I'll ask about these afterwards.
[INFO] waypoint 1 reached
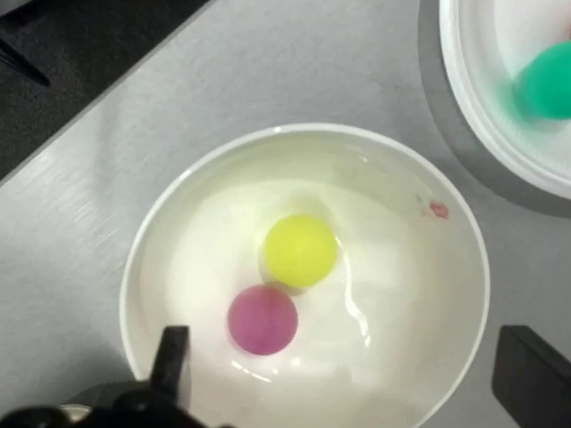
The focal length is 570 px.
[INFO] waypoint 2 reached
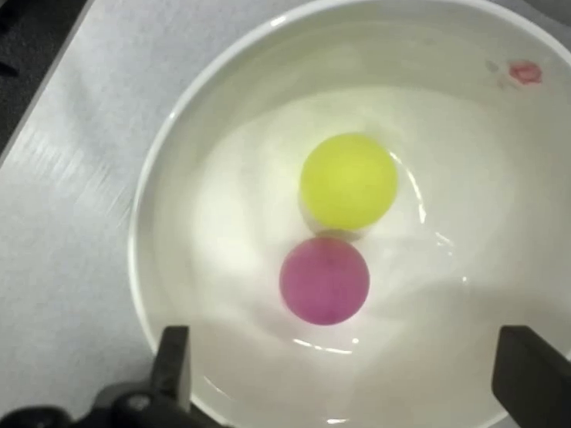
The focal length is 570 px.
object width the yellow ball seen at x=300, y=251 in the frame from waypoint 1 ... 0.040 metres
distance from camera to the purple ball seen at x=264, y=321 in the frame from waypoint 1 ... 0.311 metres
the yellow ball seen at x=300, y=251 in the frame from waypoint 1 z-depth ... 0.292 metres
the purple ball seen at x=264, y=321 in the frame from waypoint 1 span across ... 0.039 metres
